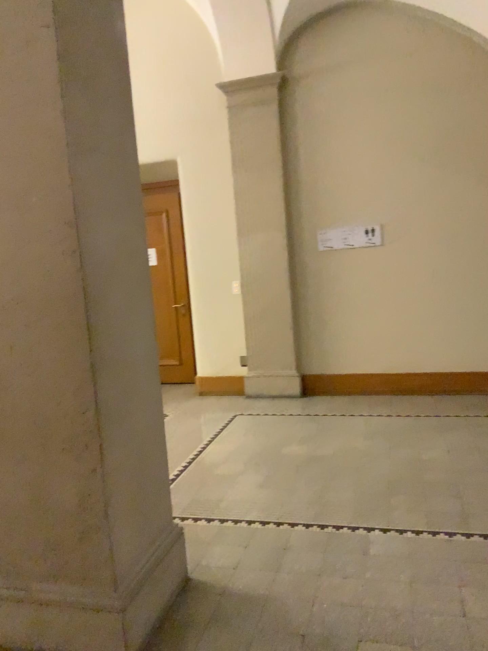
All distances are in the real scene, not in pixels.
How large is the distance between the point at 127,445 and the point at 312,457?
207cm

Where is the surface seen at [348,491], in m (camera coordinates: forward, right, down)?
(3.29, 0.64, 1.05)

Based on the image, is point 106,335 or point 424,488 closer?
point 106,335

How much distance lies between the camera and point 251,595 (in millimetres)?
2322

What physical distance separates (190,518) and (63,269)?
1790 mm

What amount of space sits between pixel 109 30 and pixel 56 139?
542 millimetres

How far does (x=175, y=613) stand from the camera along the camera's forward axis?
225 cm

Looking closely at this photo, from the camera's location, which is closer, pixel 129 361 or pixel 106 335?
pixel 106 335

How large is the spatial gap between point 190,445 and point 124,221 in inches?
100

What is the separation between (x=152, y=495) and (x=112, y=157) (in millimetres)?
1367

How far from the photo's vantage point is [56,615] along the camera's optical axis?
206cm

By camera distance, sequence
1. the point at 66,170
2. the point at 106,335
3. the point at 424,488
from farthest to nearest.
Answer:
1. the point at 424,488
2. the point at 106,335
3. the point at 66,170

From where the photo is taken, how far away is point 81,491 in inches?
78.0

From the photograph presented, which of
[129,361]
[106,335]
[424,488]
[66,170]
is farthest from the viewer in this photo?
[424,488]

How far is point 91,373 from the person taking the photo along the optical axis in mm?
1919

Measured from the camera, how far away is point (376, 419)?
15.2 ft

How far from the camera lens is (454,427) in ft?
14.0

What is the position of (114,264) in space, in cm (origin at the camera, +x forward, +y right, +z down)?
(209, -50, -21)

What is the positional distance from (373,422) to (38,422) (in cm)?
322

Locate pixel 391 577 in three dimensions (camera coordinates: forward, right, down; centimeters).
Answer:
(237, 65, 114)

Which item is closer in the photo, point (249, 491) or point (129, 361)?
point (129, 361)

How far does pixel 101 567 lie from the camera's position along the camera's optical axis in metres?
2.00

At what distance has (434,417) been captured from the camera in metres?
4.59
